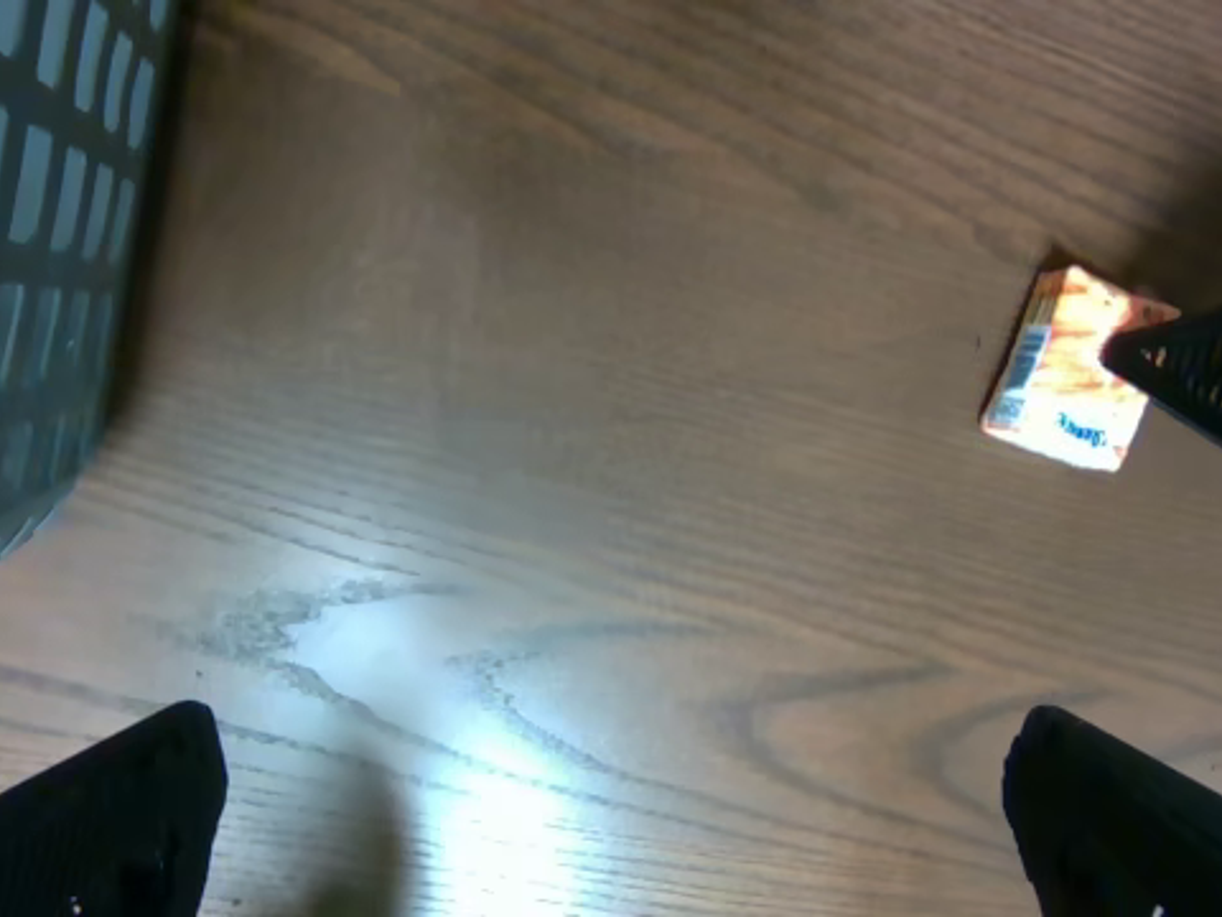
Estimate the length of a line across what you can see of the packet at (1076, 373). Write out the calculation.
Real size: about 7.4 cm
Edges: (1045, 455), (1111, 284)
Size in the image = sqrt((1111 - 1045)^2 + (455 - 284)^2) = 183 px
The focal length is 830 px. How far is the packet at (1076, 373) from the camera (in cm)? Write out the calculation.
Distance = focal length * real size / size in the image = 830 * 7.4 / 183 = 33.6 cm
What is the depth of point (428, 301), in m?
0.318
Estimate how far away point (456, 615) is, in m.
0.334
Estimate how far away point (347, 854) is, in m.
0.339
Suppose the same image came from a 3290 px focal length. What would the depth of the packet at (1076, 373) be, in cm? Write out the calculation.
Distance = focal length * real size / size in the image = 3290 * 7.4 / 183 = 133.0 cm
